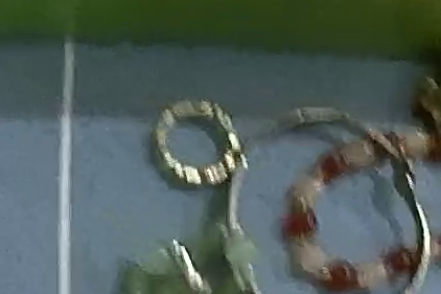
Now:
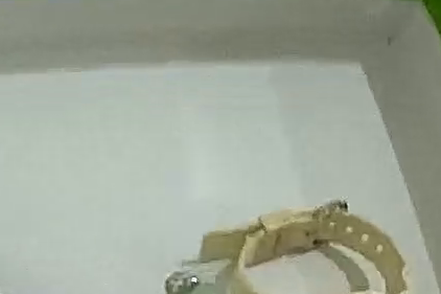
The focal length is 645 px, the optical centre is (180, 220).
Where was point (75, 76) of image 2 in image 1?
out of view
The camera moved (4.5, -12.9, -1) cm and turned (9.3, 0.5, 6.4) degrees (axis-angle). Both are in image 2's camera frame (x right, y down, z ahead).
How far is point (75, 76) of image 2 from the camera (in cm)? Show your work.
Match in image 1: out of view, so can't triangulate
Depth by eye ≈ 26.8 cm
